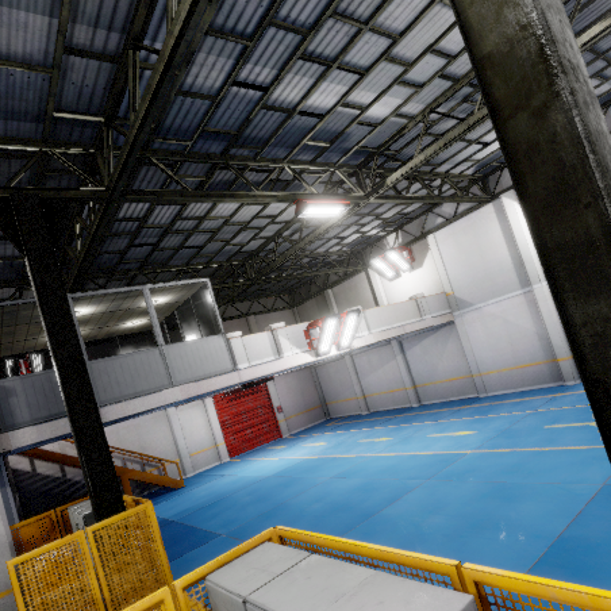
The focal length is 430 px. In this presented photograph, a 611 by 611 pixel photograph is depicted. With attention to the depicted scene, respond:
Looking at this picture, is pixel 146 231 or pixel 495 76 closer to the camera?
pixel 495 76

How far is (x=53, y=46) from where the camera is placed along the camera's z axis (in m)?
6.77

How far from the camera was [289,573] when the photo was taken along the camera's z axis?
287 cm

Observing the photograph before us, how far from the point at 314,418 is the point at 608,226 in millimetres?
27315

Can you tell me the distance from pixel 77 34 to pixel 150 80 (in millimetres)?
1303

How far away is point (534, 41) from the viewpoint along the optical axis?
2.49 metres

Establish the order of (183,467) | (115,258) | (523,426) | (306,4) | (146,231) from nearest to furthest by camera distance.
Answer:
1. (306,4)
2. (523,426)
3. (146,231)
4. (115,258)
5. (183,467)

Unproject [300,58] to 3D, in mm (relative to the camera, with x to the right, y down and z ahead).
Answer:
(-84, -4542, 8505)

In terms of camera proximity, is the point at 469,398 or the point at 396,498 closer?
the point at 396,498

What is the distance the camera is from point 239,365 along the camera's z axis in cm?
1323

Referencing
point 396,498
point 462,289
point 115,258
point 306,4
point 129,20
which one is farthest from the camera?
point 462,289

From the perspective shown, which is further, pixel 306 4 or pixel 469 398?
pixel 469 398

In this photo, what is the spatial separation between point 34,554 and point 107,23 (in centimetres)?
766

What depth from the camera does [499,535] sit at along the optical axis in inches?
267

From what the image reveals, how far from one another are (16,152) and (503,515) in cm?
1138

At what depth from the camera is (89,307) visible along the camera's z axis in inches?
493

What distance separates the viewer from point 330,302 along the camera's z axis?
26955 mm

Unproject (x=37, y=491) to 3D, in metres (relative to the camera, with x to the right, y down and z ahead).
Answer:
(-12.02, 8.38, 18.78)

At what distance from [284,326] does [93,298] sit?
584cm

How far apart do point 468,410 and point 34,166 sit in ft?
54.6

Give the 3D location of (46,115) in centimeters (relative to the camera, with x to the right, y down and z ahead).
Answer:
(-451, -326, 790)

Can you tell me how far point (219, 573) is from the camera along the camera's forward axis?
3.23m

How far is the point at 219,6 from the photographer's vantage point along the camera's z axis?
22.9 feet
